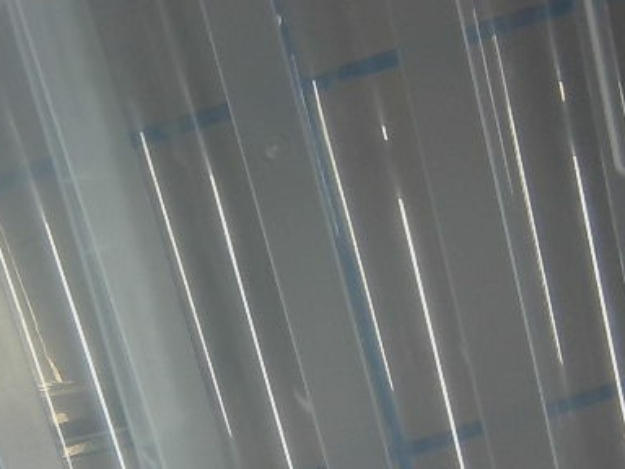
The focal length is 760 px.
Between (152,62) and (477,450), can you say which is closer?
(152,62)

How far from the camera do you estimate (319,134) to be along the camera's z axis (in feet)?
1.48

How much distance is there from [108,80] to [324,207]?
0.15 metres

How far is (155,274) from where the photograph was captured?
459 mm

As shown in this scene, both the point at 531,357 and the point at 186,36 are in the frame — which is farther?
the point at 531,357

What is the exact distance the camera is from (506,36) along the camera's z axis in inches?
17.69

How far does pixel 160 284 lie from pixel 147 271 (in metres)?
0.01

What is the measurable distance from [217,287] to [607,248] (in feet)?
0.79

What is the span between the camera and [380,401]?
48.4cm

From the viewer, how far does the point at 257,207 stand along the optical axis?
45.6 centimetres

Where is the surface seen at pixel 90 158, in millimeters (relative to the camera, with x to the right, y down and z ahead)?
(-132, -45, 444)

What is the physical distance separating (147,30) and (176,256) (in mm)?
135

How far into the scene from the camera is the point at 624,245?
0.48 m

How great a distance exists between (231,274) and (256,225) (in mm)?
34

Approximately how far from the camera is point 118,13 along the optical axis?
1.411ft

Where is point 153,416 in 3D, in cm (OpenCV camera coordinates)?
(-10.1, 11.5, 47.5)

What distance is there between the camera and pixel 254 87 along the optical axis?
0.44m

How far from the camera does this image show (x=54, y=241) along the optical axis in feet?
1.48

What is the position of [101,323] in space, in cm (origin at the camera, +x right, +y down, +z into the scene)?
(-13.1, 5.5, 46.2)

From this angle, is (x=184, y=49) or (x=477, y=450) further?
(x=477, y=450)

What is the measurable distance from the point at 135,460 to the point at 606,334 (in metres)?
0.31
